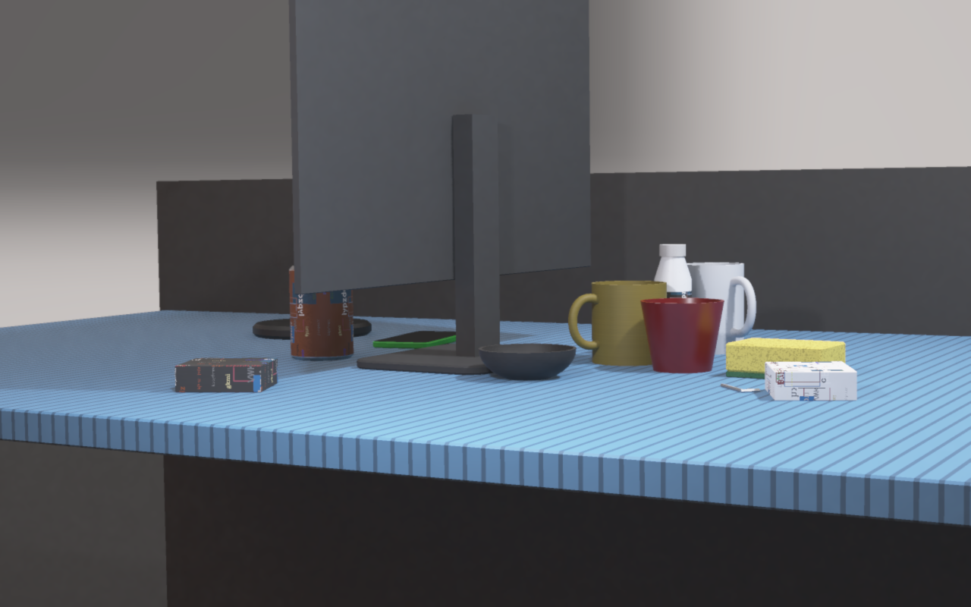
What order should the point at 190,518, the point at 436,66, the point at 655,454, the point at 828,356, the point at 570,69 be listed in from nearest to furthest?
the point at 655,454 < the point at 828,356 < the point at 436,66 < the point at 570,69 < the point at 190,518

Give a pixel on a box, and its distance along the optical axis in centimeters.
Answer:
(810, 381), 143.7 centimeters

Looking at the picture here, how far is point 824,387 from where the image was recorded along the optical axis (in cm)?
143.6

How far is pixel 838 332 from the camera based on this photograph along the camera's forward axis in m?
2.124

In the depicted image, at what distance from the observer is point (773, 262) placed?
2.168m

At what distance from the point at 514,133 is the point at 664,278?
0.254 meters

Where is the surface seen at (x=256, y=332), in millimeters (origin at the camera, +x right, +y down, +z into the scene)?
(-312, 40, 2147)

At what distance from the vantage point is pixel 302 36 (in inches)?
60.04

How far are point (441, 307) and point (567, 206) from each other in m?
0.485

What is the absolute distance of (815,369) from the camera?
57.23 inches

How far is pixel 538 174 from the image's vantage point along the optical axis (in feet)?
6.327

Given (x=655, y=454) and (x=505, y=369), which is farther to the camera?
(x=505, y=369)

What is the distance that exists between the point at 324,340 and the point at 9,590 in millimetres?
1874

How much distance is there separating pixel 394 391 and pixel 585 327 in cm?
74.7

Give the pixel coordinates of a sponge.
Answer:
(762,350)

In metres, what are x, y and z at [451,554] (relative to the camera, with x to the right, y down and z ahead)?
(-0.052, 0.389, 2.451)

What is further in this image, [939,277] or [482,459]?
[939,277]

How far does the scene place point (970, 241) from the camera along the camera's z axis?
203.8cm

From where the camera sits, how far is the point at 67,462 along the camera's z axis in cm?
505.2
